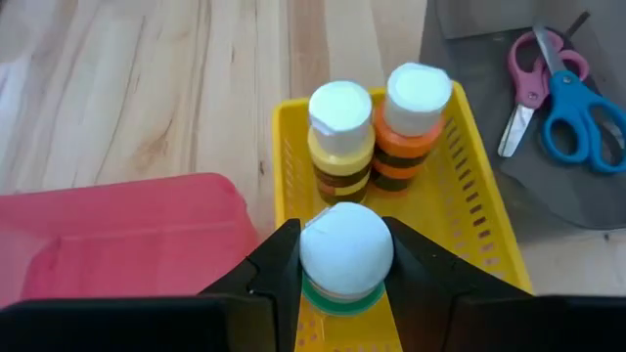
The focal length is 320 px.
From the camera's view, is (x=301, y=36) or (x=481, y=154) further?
(x=301, y=36)

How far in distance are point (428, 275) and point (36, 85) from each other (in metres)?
0.384

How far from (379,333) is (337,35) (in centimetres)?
24.4

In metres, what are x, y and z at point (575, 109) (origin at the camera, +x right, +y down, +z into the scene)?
(0.181, -0.049, 0.217)

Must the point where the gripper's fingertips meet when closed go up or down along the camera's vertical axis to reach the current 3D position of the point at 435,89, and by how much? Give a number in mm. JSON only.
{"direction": "up", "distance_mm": 57}

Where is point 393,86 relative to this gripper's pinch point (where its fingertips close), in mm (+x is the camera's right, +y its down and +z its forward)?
(24, -59, 27)

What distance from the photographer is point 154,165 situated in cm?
25.1

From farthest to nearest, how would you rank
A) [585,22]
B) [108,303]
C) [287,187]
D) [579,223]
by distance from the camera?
[585,22]
[579,223]
[287,187]
[108,303]

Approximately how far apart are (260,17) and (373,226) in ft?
0.929

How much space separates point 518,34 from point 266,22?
0.224m

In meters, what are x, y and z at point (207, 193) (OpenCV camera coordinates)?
(-0.061, 0.008, 0.180)

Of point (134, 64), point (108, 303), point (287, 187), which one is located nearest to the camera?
point (108, 303)

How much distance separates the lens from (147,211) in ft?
0.656

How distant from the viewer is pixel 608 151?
21.6 centimetres

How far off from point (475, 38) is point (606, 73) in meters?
0.099

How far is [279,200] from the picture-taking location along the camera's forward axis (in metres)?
0.169

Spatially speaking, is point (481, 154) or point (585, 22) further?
point (585, 22)

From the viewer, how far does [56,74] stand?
0.300m

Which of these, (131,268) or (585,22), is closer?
(131,268)

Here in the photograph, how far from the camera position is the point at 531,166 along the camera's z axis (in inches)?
8.66

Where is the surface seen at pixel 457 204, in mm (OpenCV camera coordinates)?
(88, 16, 194)

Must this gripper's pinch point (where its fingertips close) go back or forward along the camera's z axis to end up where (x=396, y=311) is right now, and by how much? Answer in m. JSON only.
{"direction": "back", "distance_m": 0.023}

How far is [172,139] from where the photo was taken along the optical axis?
0.260m

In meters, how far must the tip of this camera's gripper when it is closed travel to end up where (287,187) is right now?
0.078

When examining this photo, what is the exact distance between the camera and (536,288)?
0.193 m

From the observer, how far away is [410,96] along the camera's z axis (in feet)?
0.437

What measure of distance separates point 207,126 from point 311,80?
0.312 ft
